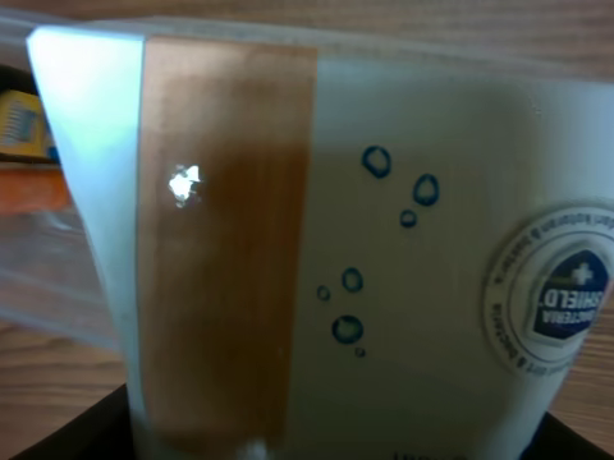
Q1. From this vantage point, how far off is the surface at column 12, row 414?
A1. around 325 millimetres

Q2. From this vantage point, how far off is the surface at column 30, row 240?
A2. around 304 millimetres

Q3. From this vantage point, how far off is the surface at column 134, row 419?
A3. around 68 millimetres

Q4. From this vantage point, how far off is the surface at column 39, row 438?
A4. around 323 millimetres

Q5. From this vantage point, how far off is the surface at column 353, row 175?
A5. around 49 millimetres

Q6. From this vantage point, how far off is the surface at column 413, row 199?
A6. around 49 millimetres

